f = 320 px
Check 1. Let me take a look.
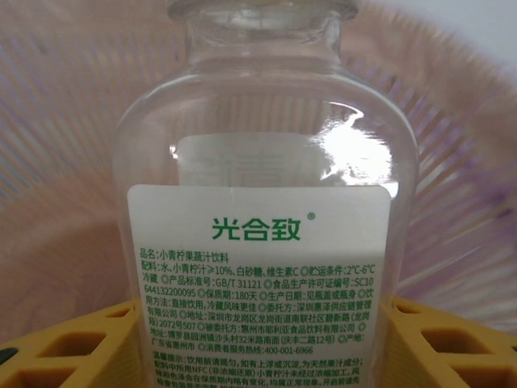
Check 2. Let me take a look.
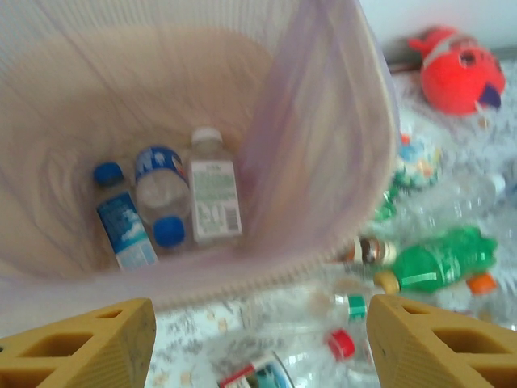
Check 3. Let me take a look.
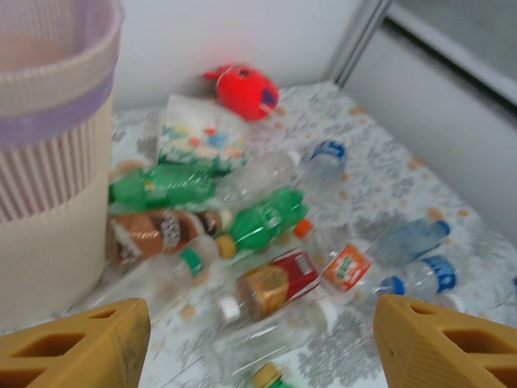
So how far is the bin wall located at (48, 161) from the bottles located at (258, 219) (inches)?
~11.4 inches.
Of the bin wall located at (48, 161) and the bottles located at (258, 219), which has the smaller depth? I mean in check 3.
The bin wall.
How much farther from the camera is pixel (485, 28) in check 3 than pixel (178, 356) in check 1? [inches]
23.9 inches.
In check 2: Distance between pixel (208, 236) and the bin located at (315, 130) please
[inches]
~7.6 inches.
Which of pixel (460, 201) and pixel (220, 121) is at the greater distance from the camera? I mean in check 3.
Pixel (460, 201).
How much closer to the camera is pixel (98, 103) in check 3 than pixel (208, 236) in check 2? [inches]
7.1 inches.
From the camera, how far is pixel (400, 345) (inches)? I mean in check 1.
~2.8 inches.
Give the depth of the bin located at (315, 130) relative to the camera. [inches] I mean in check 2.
~8.6 inches.
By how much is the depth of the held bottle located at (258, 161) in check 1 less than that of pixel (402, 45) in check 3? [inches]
30.1 inches.
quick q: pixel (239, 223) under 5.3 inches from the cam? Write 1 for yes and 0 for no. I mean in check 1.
1
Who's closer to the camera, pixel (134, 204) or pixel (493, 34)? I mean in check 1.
Pixel (134, 204).
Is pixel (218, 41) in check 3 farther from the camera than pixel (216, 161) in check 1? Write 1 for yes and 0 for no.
1
